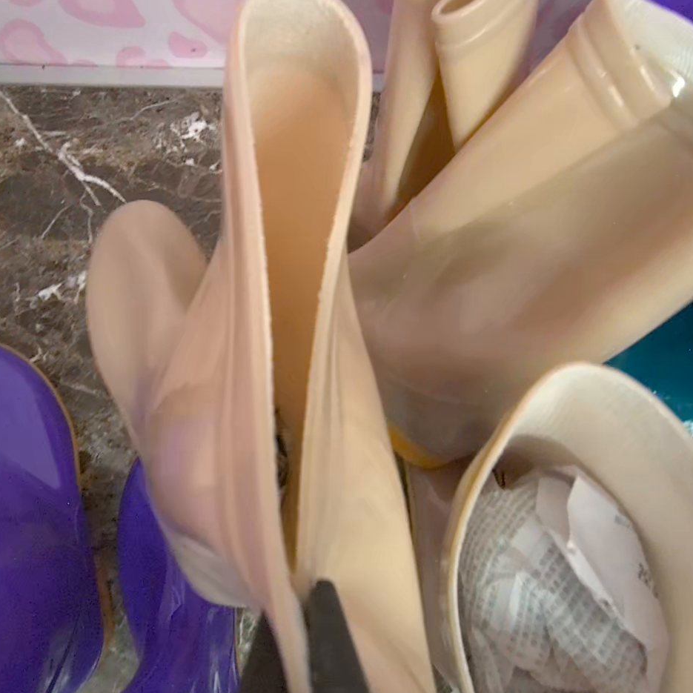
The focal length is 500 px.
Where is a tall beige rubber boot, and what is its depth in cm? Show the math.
Pixel: (650, 160)
Endpoints: (495, 111), (655, 326)
Apparent size = √((655 - 495)² + (326 - 111)²) = 268 px
Actual size ≈ 11.5 cm
Depth = focal length × actual size / apparent size = 500 × 11.5 / 268 = 21.5 cm
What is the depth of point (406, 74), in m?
0.252
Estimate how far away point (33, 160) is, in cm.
45.7
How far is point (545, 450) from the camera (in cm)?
20.7
